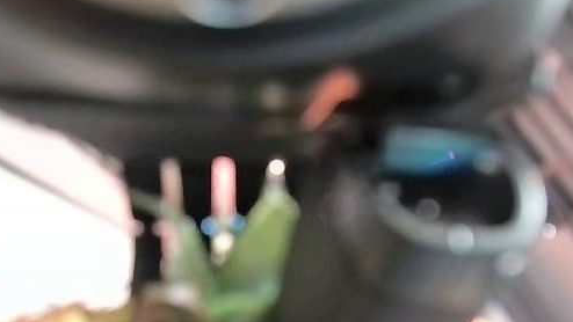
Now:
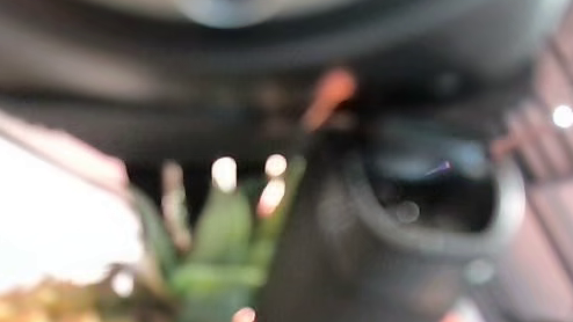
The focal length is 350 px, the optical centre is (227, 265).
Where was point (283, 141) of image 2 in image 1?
on the gripper
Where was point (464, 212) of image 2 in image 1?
on the gripper
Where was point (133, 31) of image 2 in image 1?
on the gripper
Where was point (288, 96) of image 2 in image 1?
on the gripper
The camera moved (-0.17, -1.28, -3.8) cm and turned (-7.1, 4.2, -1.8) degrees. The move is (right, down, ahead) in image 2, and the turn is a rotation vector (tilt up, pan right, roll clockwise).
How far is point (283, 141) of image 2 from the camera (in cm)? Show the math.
Match in image 1: it moves with the camera, so can't triangulate
Estimated depth ≈ 6.2 cm
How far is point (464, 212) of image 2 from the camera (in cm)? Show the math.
Match in image 1: it moves with the camera, so can't triangulate
Estimated depth ≈ 5.6 cm
